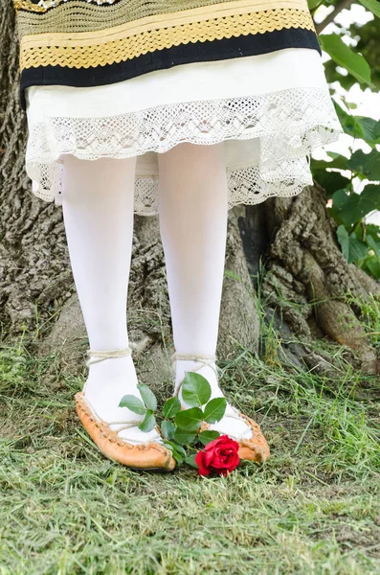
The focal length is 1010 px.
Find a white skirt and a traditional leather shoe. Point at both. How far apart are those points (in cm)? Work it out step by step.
White skirt: at (195, 114), depth ≈ 131.2 cm
Traditional leather shoe: at (113, 438), depth ≈ 141.2 cm
Gap in the image plane ≈ 45.0 cm
Depth gap = 141.2 − 131.2 = 10.0 cm
Distance = √(gap in the image plane² + depth gap²) = √(45.0² + 10.0²) = 46.1 cm
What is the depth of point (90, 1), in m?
1.340
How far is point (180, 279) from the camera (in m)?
1.499
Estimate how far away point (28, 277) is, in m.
1.773
